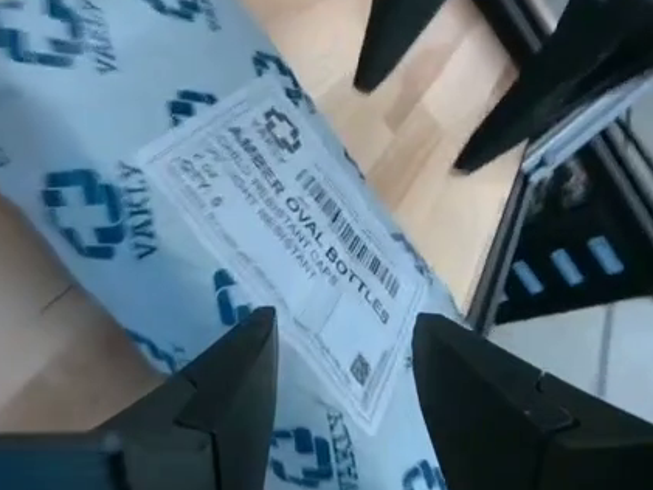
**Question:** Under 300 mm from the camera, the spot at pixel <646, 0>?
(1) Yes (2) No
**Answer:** (1)

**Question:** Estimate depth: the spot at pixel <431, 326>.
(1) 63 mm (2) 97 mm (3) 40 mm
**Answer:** (2)

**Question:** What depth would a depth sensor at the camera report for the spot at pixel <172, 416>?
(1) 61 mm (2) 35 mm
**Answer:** (1)

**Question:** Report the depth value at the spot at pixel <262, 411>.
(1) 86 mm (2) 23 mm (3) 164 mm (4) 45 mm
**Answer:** (1)

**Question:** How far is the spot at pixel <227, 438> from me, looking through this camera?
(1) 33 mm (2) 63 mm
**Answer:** (2)

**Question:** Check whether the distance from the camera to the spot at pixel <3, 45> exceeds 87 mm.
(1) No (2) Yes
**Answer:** (2)

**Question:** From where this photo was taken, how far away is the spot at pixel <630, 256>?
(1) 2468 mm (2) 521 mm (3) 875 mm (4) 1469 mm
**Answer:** (2)

